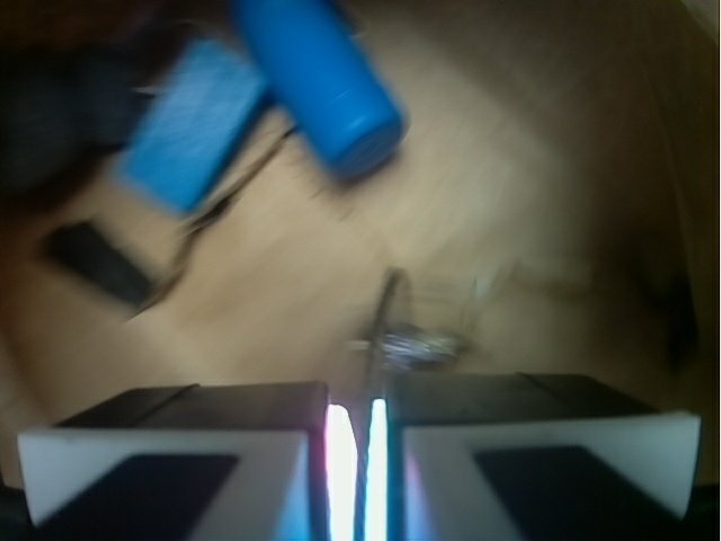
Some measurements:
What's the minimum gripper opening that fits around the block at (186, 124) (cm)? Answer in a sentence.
The width across the block at (186, 124) works out to 3.4cm.
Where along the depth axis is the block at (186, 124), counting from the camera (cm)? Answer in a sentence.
The distance between the lens and the block at (186, 124) is 13.3cm.
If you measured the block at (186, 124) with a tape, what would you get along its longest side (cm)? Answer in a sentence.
From one end to the other, the block at (186, 124) is roughly 6.2cm.
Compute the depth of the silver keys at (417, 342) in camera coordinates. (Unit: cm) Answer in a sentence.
The distance from the camera to the silver keys at (417, 342) is 15.4cm.
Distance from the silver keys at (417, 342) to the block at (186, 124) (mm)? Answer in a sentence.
Going straight from the block at (186, 124) to the silver keys at (417, 342) covers 123mm.
